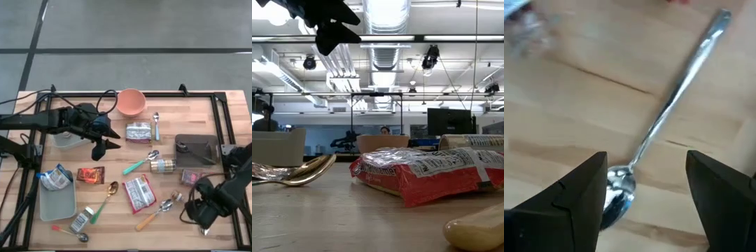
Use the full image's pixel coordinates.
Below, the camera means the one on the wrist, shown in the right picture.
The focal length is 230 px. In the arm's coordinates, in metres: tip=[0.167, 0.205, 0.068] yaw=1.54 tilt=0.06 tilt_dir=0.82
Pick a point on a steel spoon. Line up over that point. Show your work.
Steel spoon: at (619, 188)
Spot straight below the gripper: (638, 107)
Gap right in the picture ≈ -0.016 m
Gap up in the picture ≈ -0.069 m
Picture right, in the arm's axes = (cos(yaw), sin(yaw)) = (cos(1.54), sin(1.54)) = (0.031, 1.000)
Picture up, in the arm's axes = (-sin(yaw), cos(yaw)) = (-1.000, 0.031)
Move = gap right * picture right + gap up * picture up = -0.016 * (0.031, 1.000) + (-0.069) * (-1.000, 0.031) = (0.069, -0.018) m
Goal = tip + move = (0.167, 0.205) + (0.069, -0.018) = (0.236, 0.187) m
Length of the move = sqrt(0.069^2 + (-0.018)^2) = 0.071 m
Lined up before the move (within 0.02 m)? 0.071 >= 0.02, so no
